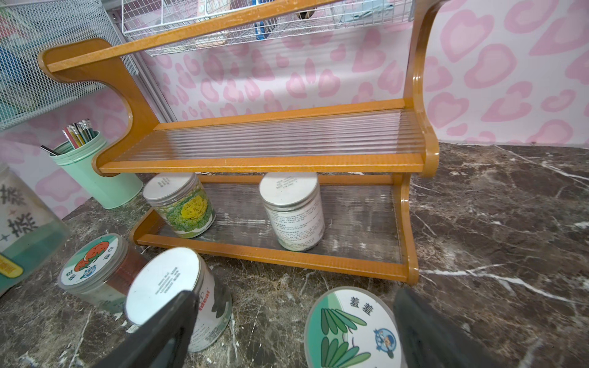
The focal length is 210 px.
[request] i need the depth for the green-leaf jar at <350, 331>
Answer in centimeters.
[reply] 18.1 centimeters
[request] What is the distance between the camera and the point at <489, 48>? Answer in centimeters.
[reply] 37.6 centimeters
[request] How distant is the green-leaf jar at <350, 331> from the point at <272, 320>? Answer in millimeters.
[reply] 137 millimeters
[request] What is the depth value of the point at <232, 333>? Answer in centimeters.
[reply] 27.8 centimeters
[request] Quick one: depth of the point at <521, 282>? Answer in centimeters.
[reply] 25.4 centimeters
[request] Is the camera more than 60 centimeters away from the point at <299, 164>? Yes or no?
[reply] no
